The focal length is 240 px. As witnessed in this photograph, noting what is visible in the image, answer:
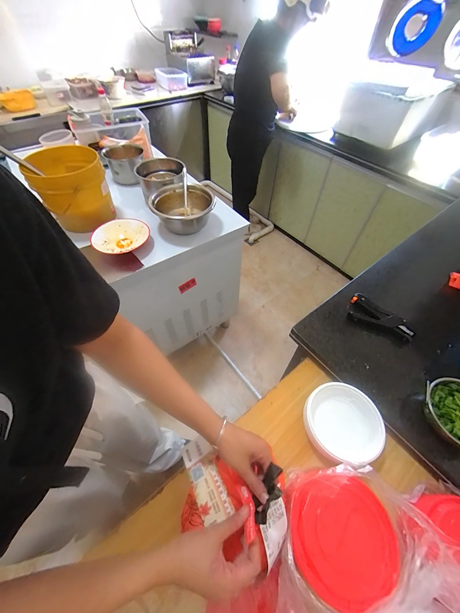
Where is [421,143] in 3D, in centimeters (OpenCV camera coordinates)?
(86.7, -73.8, 107.6)

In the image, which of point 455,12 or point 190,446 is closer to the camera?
point 190,446

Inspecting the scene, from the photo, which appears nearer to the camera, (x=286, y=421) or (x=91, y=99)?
(x=286, y=421)

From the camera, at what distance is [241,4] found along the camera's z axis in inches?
71.00

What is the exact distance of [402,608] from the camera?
1.025 feet

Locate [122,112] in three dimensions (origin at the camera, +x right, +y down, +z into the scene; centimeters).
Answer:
(-57.4, -104.3, 127.2)

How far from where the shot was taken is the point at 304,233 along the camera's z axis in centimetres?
192.4

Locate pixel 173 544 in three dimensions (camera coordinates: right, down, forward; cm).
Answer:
(-7.3, 30.7, 30.6)

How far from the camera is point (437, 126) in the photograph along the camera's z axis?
4.159 feet

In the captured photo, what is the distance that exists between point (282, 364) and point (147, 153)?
1.273m

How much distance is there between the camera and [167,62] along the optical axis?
6.364ft

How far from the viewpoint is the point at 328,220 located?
1.665 meters

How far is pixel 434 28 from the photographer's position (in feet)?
3.776

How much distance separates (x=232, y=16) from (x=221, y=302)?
2.362 meters

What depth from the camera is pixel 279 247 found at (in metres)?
1.995

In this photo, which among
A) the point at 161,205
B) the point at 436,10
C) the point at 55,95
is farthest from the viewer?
the point at 55,95

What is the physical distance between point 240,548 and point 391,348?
1.766 ft

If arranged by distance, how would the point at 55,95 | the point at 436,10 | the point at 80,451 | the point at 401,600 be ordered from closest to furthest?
1. the point at 401,600
2. the point at 80,451
3. the point at 436,10
4. the point at 55,95

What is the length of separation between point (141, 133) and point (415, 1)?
1.366 meters

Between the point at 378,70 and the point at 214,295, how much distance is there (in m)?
1.619

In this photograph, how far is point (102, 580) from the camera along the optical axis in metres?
0.265

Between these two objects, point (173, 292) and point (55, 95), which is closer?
point (173, 292)

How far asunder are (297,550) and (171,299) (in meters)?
0.850
